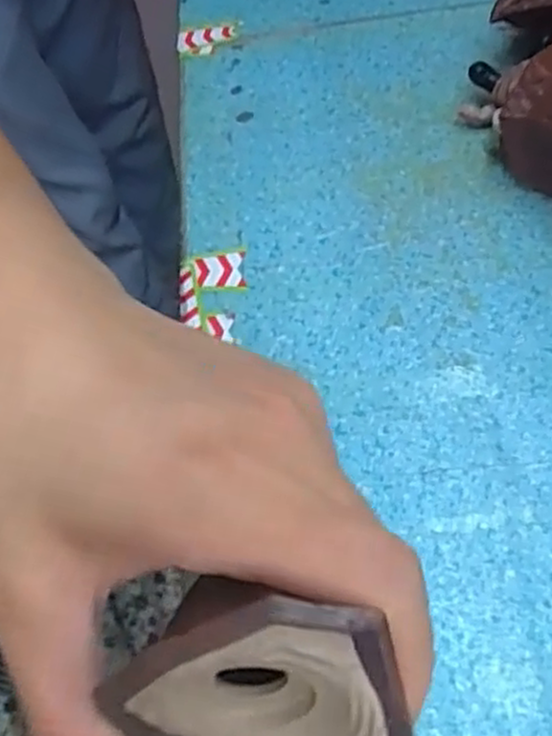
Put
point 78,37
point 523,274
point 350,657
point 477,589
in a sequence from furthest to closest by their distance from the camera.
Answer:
point 78,37 > point 523,274 > point 477,589 > point 350,657

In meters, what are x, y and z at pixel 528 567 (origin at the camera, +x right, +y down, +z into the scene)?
(0.083, 0.064, 0.243)

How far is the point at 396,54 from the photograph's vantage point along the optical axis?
0.352 meters

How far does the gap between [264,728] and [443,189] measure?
219 mm

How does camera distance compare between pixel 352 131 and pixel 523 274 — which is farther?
pixel 352 131

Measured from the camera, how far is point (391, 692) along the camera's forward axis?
0.163m

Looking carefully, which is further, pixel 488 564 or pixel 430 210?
pixel 430 210

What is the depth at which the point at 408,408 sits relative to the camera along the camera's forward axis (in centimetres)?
27.3

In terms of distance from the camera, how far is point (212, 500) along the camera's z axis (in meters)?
0.160

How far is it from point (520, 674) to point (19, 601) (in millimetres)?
145

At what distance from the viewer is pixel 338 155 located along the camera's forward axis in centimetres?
32.7

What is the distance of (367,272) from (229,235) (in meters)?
0.060

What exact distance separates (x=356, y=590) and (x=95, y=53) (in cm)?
76.1

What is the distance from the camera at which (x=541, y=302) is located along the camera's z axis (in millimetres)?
284

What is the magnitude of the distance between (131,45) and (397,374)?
70.0cm

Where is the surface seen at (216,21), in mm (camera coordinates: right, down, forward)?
(-28, -175, 377)

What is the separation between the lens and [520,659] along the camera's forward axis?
0.761 feet

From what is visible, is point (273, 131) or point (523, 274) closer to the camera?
point (523, 274)

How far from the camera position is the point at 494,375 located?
274 mm

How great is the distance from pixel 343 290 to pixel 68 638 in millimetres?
167

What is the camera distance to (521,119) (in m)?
0.272

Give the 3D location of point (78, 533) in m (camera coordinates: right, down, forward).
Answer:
(-0.040, 0.034, 0.170)

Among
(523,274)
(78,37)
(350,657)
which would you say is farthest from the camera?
(78,37)
